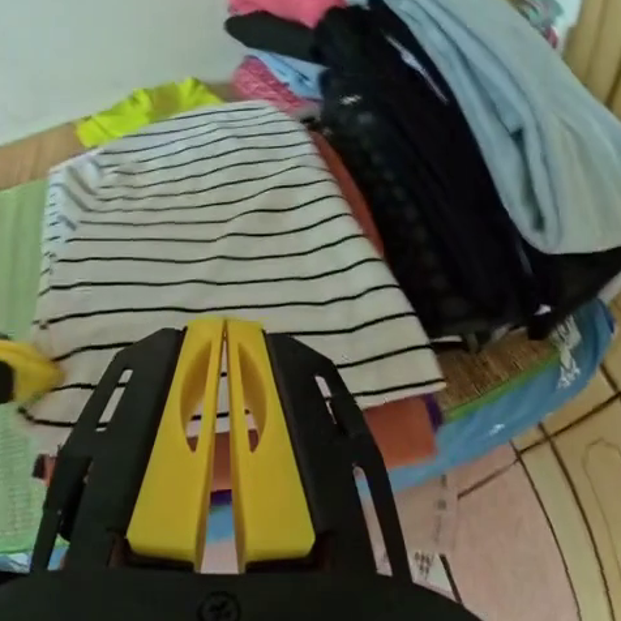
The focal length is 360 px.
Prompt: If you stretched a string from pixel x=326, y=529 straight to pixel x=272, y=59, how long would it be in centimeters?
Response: 82.3

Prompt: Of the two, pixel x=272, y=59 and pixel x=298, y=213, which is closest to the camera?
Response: pixel x=298, y=213

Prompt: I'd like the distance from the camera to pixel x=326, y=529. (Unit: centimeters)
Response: 6.2

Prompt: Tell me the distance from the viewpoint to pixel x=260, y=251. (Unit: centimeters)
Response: 25.7

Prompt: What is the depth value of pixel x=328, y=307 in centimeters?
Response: 23.7

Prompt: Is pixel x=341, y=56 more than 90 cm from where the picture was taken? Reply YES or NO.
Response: NO

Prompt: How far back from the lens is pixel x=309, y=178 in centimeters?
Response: 30.0

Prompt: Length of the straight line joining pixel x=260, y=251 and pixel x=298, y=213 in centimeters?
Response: 4.8

